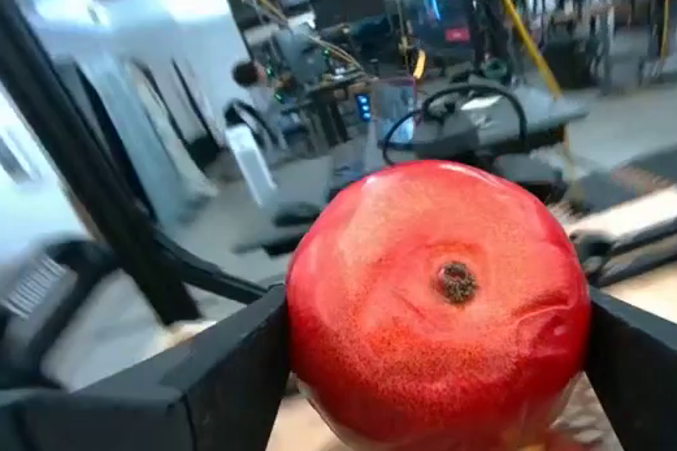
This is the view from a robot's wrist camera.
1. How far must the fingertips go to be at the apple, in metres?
0.023 metres
